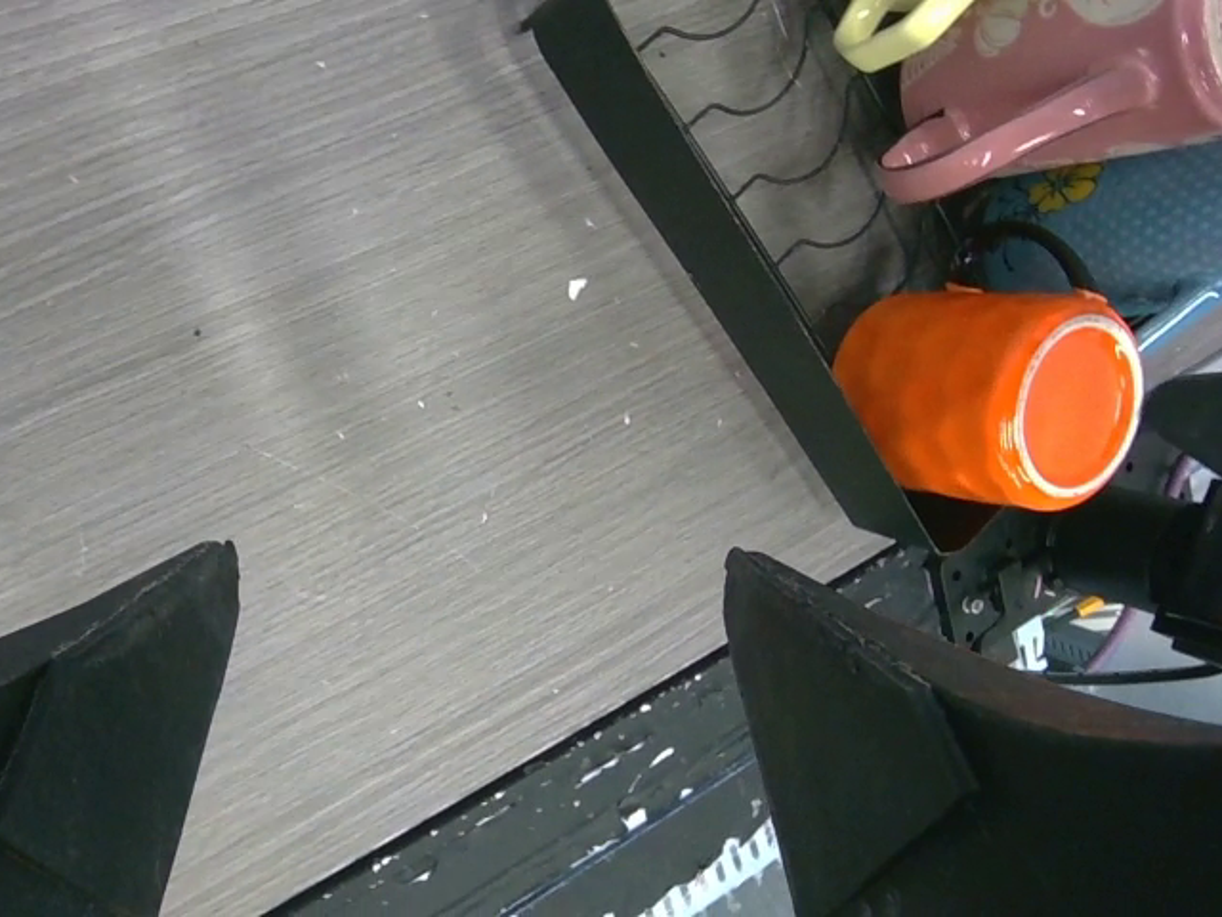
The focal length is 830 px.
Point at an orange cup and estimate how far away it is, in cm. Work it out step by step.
Location: (990, 381)
Edge pixels: (985, 501), (991, 293)
Apparent size = sqrt((991 - 985)**2 + (501 - 293)**2) = 208 px
True size ~ 8.2 cm
Distance = focal length * true size / apparent size = 830 * 8.2 / 208 = 32.7 cm
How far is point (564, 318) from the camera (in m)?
0.351
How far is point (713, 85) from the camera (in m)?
0.353
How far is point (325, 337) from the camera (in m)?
0.317
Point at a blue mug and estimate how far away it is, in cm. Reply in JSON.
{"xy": [1180, 218], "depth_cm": 31.8}
